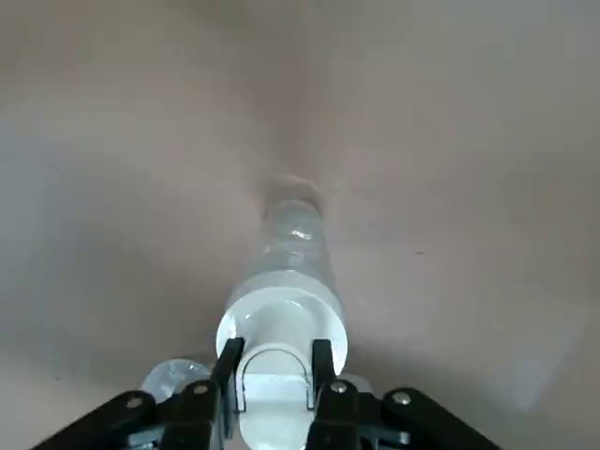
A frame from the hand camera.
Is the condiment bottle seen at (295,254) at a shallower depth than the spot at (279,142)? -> yep
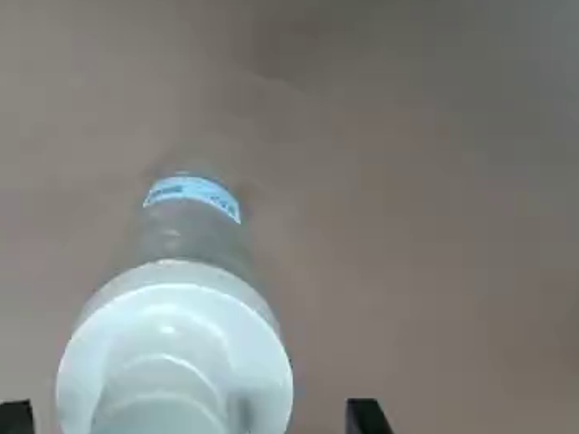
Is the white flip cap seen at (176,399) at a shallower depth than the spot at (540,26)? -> yep
